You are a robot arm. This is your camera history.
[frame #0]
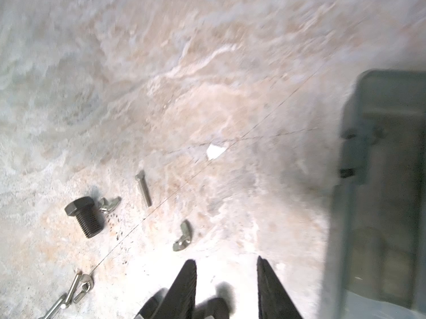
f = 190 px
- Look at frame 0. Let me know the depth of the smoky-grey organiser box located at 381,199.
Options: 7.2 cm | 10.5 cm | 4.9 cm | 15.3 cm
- 15.3 cm
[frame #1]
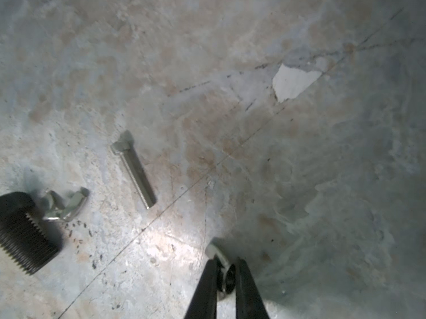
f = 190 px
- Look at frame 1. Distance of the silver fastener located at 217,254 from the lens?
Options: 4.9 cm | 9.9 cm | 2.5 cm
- 9.9 cm
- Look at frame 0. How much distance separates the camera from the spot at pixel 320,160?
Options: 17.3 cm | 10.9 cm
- 17.3 cm
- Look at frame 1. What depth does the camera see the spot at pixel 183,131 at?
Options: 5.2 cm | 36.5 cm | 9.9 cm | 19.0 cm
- 9.9 cm
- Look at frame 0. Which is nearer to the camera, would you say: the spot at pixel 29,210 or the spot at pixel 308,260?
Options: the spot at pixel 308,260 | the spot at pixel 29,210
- the spot at pixel 308,260
